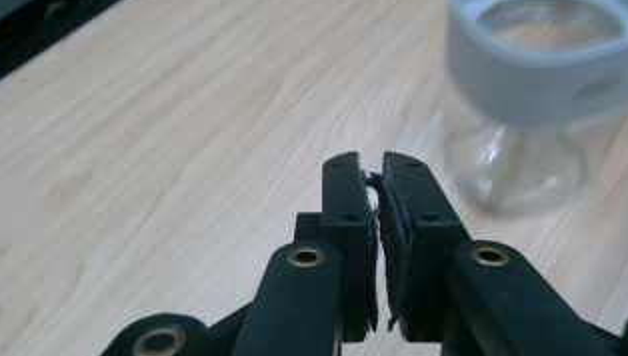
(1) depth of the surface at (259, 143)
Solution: 29.2 cm
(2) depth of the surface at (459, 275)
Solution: 7.0 cm
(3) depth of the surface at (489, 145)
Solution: 25.0 cm
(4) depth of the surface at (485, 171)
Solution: 24.0 cm
